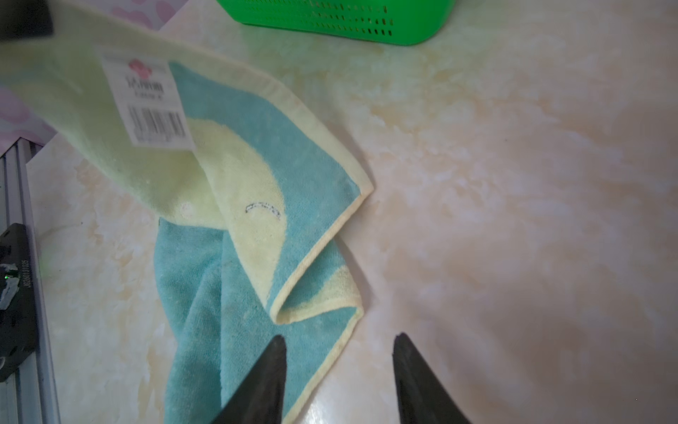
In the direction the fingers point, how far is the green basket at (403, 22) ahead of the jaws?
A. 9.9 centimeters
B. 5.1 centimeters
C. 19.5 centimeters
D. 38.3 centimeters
C
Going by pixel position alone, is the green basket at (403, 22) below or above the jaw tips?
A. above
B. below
A
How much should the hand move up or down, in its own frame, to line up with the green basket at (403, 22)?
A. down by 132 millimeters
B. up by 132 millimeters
B
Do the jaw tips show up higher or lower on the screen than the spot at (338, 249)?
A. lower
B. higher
A
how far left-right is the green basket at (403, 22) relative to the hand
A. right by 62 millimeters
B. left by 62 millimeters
A
